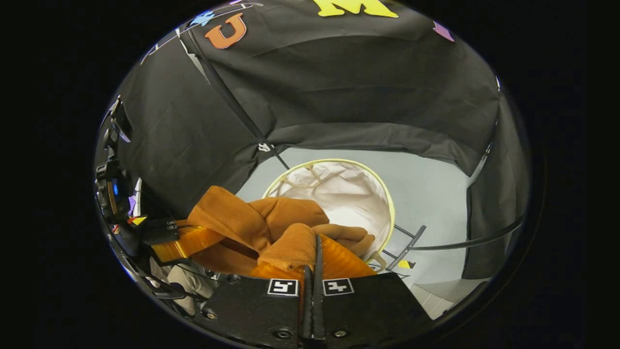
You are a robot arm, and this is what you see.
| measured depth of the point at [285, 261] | 3.6 inches |
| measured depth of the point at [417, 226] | 26.7 inches |
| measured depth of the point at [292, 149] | 51.2 inches |
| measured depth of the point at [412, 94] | 22.6 inches |
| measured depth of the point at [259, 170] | 49.2 inches |
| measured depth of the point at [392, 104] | 27.5 inches |
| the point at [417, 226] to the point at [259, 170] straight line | 49.0 inches |
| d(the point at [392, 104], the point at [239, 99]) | 39.7 inches |
